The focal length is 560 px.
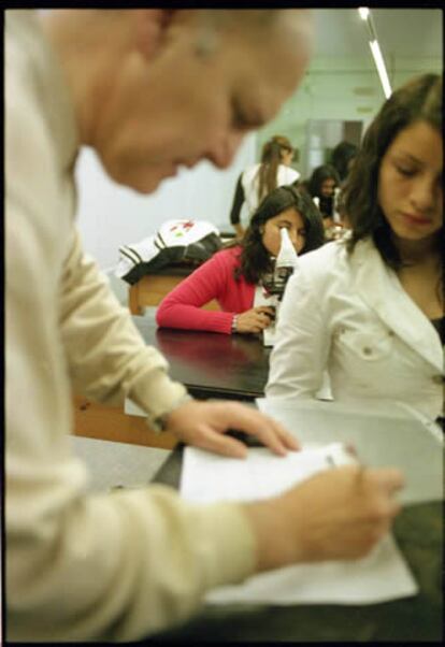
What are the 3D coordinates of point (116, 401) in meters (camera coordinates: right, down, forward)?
(-0.13, 0.09, 0.67)

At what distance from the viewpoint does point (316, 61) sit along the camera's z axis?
1.62 feet

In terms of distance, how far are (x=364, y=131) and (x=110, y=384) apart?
394mm

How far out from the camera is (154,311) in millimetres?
1523

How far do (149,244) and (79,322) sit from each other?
0.30m

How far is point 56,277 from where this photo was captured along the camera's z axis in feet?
1.35

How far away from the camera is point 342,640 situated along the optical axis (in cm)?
42

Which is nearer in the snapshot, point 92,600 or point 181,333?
point 92,600

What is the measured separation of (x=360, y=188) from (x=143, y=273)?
0.49 meters

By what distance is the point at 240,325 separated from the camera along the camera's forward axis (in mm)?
1430

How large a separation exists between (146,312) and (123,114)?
3.73ft

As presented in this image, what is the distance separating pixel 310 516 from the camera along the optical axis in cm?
42

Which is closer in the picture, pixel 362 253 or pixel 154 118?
pixel 154 118

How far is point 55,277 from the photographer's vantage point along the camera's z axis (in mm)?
402

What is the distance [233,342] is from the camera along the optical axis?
1.41 m

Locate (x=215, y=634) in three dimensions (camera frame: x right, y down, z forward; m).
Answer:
(-0.01, 0.23, 0.42)

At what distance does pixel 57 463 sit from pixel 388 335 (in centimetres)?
39

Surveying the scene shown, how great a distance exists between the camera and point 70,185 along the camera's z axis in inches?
17.3

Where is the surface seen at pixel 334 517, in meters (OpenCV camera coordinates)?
(0.08, 0.14, 0.42)

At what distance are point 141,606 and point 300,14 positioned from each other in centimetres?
45

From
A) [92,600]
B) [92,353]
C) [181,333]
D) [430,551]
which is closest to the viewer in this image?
[92,600]

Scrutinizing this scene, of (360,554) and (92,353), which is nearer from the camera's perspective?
(360,554)

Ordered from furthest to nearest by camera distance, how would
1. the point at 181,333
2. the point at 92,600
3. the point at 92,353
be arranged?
the point at 181,333 → the point at 92,353 → the point at 92,600
